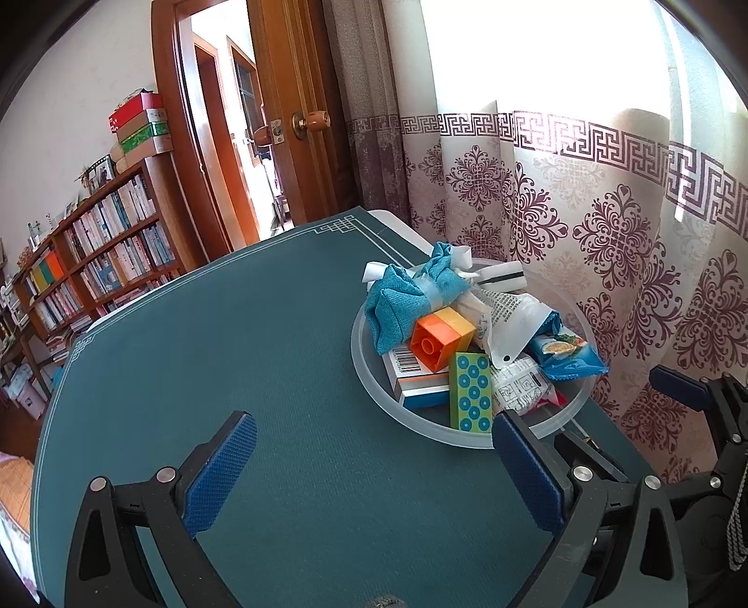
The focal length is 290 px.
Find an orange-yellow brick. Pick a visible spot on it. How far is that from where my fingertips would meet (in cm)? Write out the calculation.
Where the fingertips would meet: at (376, 404), depth ≈ 13.1 cm
Orange-yellow brick: at (442, 336), depth ≈ 20.5 cm
Ahead = object depth - fingertip depth = 20.5 - 13.1 = 7.4 cm
Right of the fingertips ≈ 4.8 cm
Down from the fingertips ≈ -2.9 cm
Total distance = √(ahead² + right² + down²) = √(7.4² + 4.8² + (-2.9)²) = 9.3 cm
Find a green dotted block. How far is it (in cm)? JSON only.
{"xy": [470, 391], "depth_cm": 19.5}
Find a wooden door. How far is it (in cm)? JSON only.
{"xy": [290, 117], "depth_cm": 48.5}
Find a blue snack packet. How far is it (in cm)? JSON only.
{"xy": [566, 356], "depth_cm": 18.8}
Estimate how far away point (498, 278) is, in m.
0.255
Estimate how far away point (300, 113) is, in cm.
51.3
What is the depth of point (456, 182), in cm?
52.6
